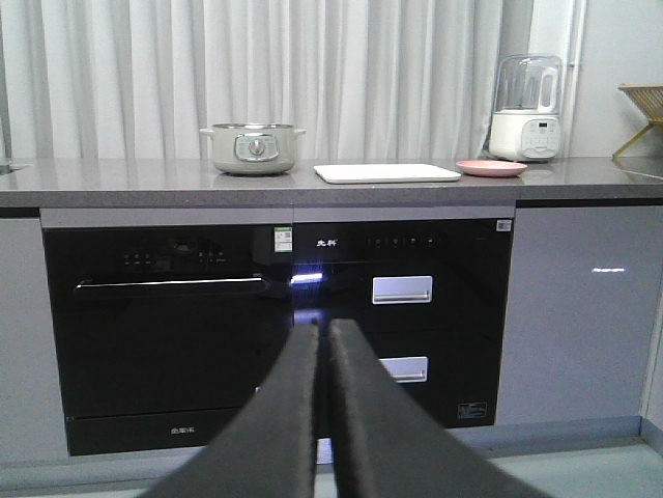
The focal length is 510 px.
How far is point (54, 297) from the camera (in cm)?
122.9
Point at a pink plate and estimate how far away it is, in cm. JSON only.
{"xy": [478, 166], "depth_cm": 147.4}
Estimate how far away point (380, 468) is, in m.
0.063
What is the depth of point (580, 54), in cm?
186.9
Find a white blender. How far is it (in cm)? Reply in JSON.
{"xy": [525, 130], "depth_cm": 171.2}
